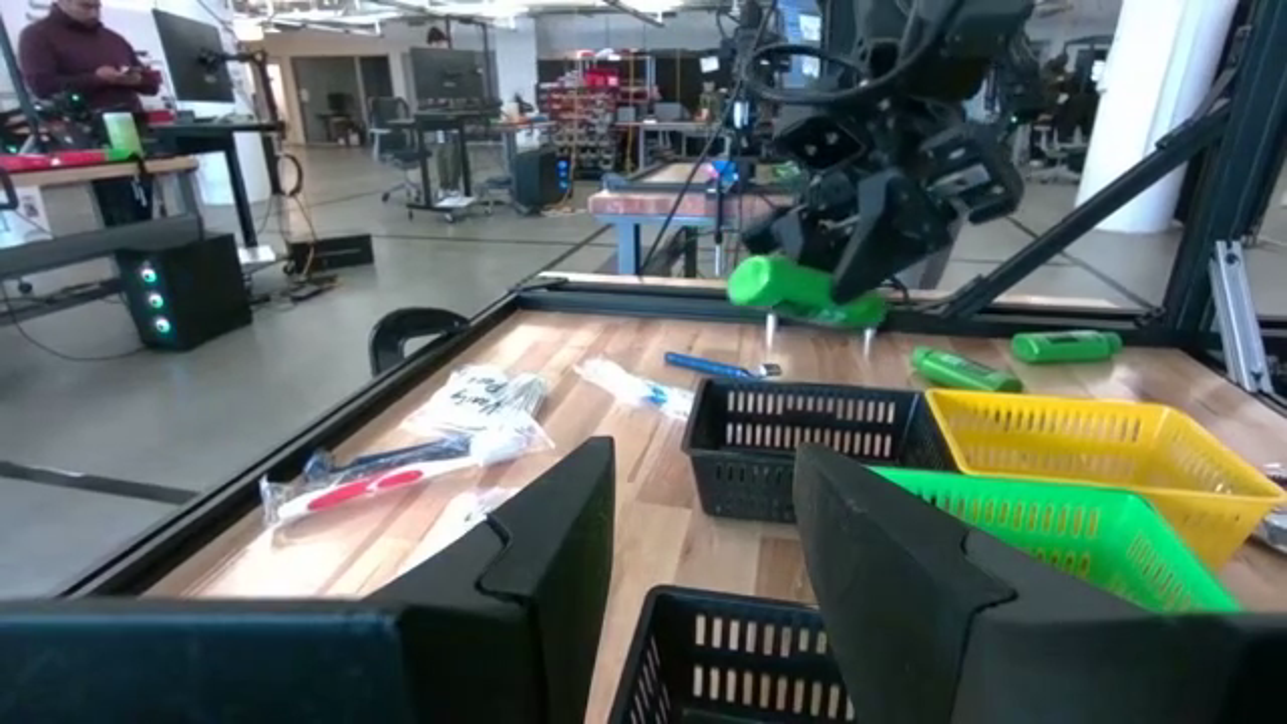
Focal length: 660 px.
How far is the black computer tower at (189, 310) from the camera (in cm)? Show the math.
Actual size ≈ 42.4 cm
Edges: (175, 249), (197, 345)
Size in pixels = √((197 − 175)² + (345 − 249)²) = 98 px
Distance from the camera = focal length × actual size ÷ size in pixels = 660 × 42.4 ÷ 98 = 285.6 cm
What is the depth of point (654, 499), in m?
0.422
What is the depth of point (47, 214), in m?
2.956
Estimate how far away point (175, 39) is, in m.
3.111
